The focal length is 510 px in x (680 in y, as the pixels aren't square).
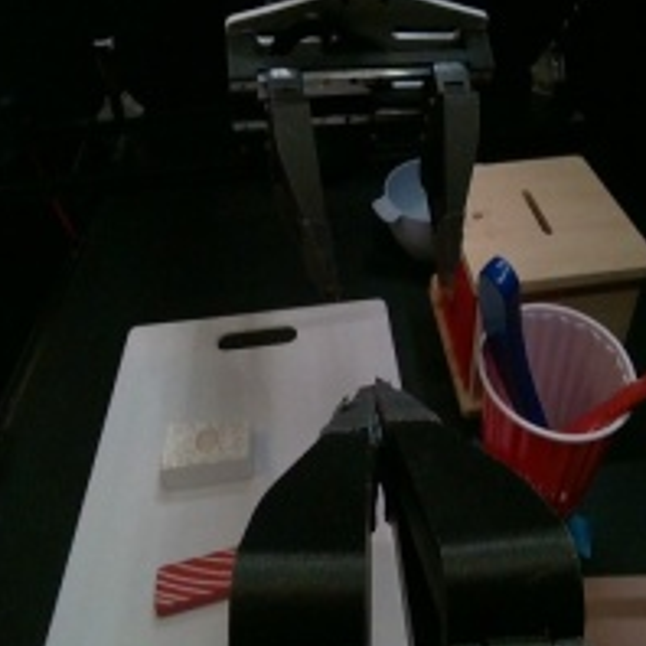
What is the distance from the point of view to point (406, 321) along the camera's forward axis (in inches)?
21.76

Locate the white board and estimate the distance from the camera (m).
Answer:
[125,487], 0.430 m

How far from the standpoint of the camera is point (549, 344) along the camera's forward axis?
39.1cm

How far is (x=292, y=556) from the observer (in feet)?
0.238

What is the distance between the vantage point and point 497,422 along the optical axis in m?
0.343

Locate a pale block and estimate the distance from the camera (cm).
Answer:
(203,448), 43.1 cm

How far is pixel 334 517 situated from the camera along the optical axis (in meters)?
0.081

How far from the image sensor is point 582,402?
37.9 cm

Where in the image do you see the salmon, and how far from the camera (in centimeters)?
[203,585], 35.9 centimeters

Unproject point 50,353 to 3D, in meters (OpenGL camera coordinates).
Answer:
(-0.284, -0.025, -0.547)

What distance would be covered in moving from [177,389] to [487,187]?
351mm

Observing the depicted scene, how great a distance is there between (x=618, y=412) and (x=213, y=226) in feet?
1.753

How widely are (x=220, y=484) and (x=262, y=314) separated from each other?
0.591 feet

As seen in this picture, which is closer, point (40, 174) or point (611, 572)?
point (611, 572)

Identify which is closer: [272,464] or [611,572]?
[611,572]

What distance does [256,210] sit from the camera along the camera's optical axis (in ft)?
2.393

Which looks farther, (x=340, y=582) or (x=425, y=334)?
(x=425, y=334)

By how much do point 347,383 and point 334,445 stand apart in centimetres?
39.3

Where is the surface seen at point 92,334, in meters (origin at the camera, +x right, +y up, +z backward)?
(-0.248, -0.010, -0.566)

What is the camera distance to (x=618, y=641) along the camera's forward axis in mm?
319
